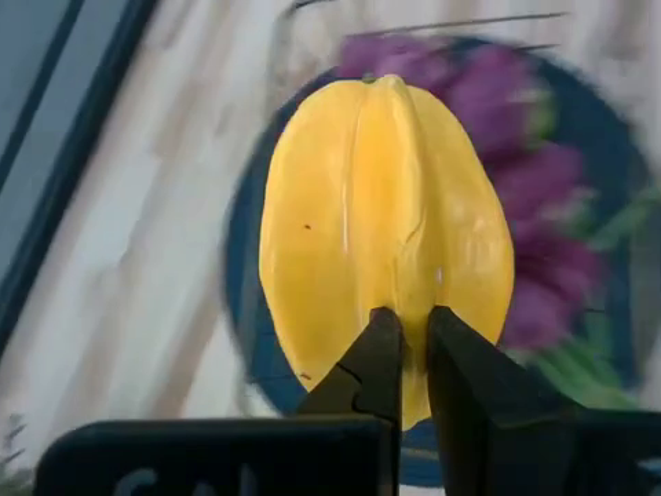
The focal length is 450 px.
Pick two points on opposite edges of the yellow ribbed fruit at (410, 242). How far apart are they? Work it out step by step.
True size ~ 7.0 cm
Edges: (263, 288), (502, 215)
Apparent size = sqrt((502 - 263)**2 + (288 - 215)**2) = 250 px
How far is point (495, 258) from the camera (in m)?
0.119
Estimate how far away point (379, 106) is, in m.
0.114
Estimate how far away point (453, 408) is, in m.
0.072
